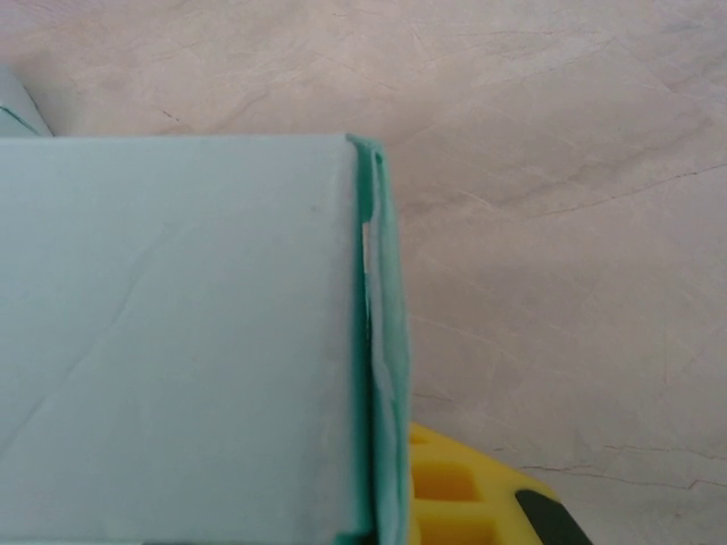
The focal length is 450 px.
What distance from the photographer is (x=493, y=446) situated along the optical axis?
0.513ft

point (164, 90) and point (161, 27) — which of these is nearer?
point (164, 90)

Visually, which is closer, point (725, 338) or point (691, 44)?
point (725, 338)

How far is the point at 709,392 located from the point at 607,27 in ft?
0.555

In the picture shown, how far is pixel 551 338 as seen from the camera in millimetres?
164

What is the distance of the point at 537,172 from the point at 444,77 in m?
0.074

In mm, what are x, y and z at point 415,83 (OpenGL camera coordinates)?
(30, 99, -230)

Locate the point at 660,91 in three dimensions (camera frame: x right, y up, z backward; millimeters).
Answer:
(130, 79, -190)

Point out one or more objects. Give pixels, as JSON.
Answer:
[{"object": "paper box", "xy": [375, 341]}]

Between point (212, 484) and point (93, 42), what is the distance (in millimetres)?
391

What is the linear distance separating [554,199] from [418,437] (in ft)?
0.458

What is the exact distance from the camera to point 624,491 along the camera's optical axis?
14.1 centimetres

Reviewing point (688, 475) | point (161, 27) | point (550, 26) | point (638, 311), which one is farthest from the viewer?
point (161, 27)

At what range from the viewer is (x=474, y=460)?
0.231 feet

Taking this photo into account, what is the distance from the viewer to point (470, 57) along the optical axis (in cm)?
22.7

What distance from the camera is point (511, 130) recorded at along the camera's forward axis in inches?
8.01

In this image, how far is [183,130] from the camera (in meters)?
0.268

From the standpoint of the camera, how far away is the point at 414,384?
0.172m
